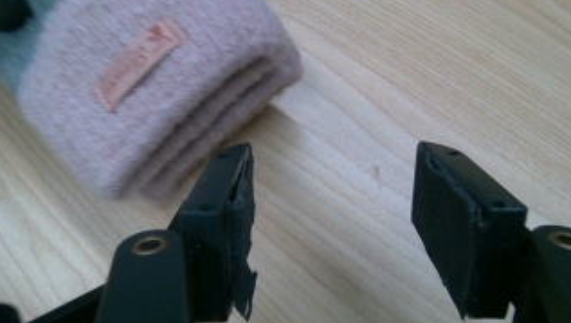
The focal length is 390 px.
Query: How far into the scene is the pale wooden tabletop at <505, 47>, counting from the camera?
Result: The pale wooden tabletop at <505, 47> sits about 0.177 m away.
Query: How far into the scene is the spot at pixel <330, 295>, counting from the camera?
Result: The spot at pixel <330, 295> sits about 0.138 m away.
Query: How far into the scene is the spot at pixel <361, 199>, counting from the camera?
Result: The spot at pixel <361, 199> sits about 0.151 m away.
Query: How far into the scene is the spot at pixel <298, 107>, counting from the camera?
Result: The spot at pixel <298, 107> sits about 0.167 m away.
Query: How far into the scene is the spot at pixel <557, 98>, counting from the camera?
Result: The spot at pixel <557, 98> sits about 0.166 m away.
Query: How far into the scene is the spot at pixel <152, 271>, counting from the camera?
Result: The spot at pixel <152, 271> sits about 0.061 m away.
